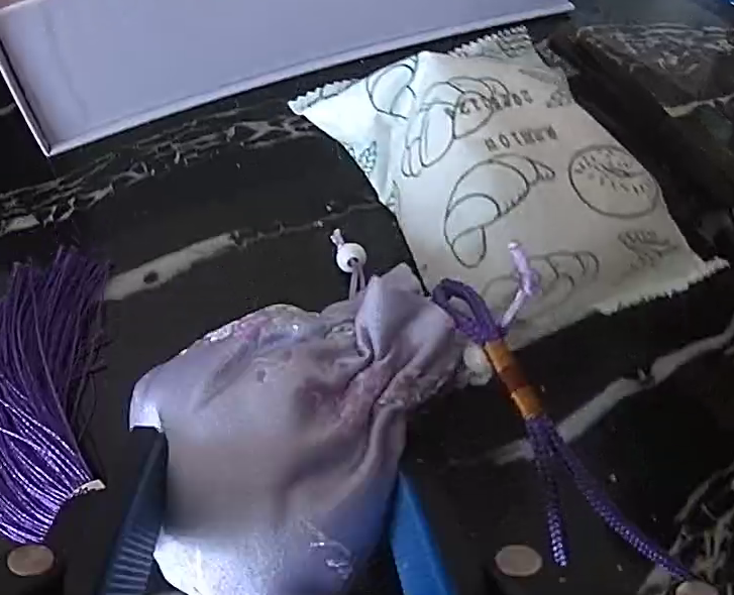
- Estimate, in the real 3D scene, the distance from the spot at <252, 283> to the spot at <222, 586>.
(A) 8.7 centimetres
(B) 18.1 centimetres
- (A) 8.7 centimetres
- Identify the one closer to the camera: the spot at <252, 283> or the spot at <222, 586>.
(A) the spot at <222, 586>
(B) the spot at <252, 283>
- (A) the spot at <222, 586>
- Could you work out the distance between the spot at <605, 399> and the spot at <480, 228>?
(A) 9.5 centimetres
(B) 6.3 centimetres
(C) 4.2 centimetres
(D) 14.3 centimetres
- (B) 6.3 centimetres
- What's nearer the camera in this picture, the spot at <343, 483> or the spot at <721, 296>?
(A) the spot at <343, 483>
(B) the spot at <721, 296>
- (A) the spot at <343, 483>
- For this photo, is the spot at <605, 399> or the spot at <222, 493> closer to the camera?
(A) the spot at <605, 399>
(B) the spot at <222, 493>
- (B) the spot at <222, 493>
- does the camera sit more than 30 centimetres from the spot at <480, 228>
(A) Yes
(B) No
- (B) No
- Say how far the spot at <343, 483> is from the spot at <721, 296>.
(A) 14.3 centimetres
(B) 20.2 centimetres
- (A) 14.3 centimetres
